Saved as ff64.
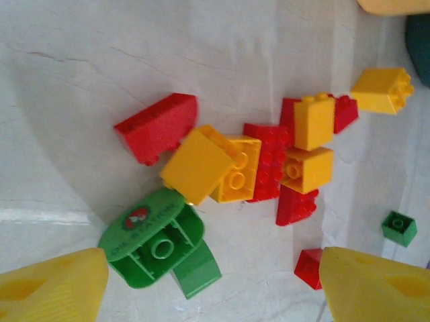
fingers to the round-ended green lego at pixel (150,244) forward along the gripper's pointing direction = 4.9 centimetres
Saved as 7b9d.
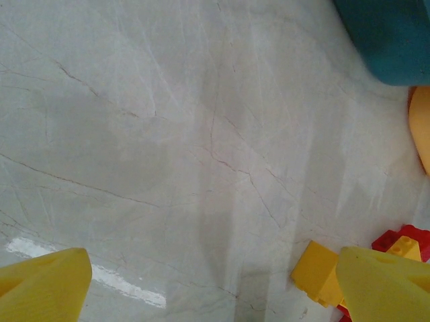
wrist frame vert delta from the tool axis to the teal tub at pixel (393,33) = 7.3 centimetres up
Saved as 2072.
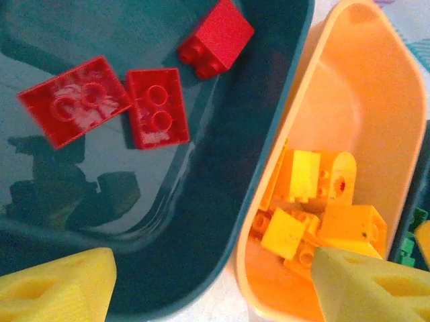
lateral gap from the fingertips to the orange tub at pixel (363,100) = 16.2 centimetres right
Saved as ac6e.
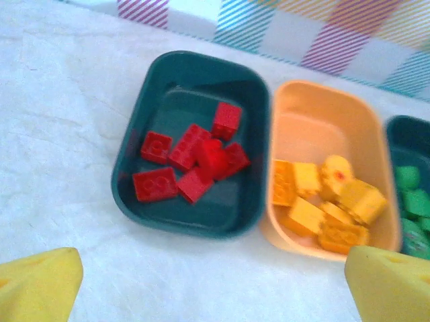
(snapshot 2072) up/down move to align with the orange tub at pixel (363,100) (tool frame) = 0.8 centimetres up
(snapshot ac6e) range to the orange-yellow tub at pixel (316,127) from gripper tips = 39.2 centimetres
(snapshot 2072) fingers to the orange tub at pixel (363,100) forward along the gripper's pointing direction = 21.2 centimetres
